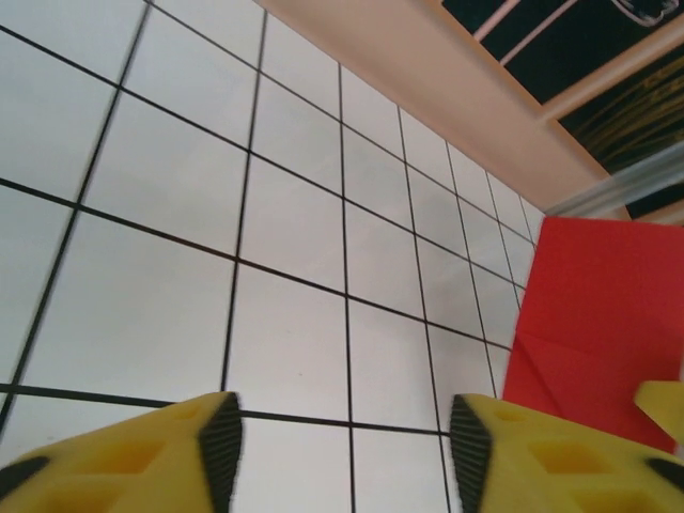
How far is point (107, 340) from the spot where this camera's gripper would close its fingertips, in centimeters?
17.4

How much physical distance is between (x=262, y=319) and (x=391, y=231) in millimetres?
188

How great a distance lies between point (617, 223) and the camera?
11.07 inches

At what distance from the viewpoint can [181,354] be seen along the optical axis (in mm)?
240

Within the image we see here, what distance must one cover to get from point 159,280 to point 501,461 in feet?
0.745

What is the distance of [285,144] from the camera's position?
372 mm

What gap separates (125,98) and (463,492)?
0.996 feet

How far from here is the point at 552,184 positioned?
2.463 ft

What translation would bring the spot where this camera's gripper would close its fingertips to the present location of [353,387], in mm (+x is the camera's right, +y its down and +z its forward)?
(8, 61, 220)

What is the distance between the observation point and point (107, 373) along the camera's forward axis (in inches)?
8.34

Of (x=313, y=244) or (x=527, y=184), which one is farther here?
(x=527, y=184)

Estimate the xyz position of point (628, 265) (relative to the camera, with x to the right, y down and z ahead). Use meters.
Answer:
(0.186, 0.004, 0.269)

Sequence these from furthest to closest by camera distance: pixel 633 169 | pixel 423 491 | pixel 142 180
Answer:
1. pixel 633 169
2. pixel 423 491
3. pixel 142 180

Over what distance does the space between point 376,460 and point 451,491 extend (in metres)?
0.085

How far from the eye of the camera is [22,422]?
0.183 m

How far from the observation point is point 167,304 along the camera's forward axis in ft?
0.810

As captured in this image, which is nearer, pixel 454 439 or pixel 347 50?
pixel 454 439

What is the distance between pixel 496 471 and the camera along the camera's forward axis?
68mm

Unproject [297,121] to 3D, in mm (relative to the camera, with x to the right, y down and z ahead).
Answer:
(-40, -129, 396)

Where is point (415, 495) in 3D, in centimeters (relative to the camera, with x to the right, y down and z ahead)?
(5.6, 17.5, 31.1)

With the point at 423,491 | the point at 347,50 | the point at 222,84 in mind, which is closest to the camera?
the point at 423,491

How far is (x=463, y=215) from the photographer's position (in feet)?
1.796

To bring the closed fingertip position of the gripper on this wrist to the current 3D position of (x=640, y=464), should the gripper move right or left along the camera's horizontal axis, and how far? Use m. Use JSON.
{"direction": "right", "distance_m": 0.043}

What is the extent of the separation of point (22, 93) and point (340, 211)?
0.239 m

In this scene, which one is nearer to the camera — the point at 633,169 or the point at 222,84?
the point at 222,84

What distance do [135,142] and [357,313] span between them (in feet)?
0.673

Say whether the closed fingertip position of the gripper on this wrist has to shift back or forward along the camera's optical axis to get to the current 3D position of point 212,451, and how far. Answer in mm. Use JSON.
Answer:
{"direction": "back", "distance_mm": 17}
